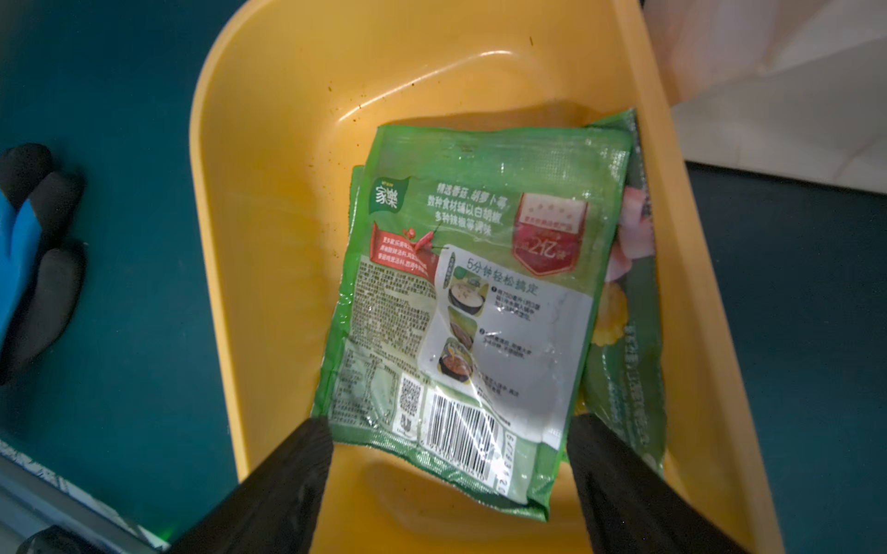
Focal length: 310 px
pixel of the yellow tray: [269, 143]
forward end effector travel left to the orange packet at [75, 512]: Can't see any orange packet.
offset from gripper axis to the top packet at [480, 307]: Right by 0.014 meters, then up by 0.019 meters.
